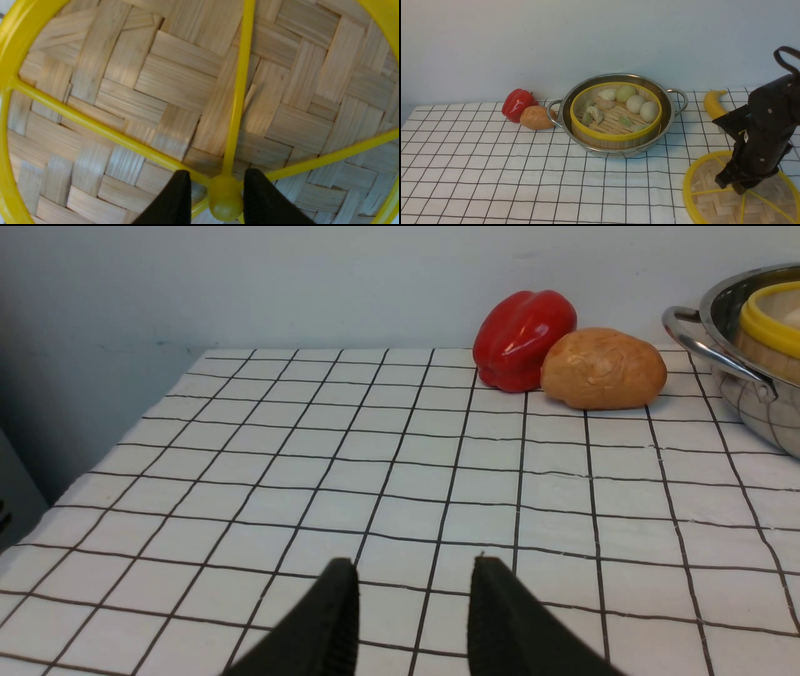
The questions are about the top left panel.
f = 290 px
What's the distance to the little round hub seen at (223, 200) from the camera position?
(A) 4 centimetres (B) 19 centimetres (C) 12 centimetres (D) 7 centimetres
(C)

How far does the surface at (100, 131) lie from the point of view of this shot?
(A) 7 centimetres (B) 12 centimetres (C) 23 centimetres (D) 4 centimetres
(B)

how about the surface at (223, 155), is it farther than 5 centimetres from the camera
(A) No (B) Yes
(B)

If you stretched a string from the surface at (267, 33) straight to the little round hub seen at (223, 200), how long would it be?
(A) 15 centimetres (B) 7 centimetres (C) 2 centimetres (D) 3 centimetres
(B)

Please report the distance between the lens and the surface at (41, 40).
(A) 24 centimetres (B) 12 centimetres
(B)

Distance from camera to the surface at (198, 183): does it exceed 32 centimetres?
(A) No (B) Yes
(A)

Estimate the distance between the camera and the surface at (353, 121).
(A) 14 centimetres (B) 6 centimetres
(A)

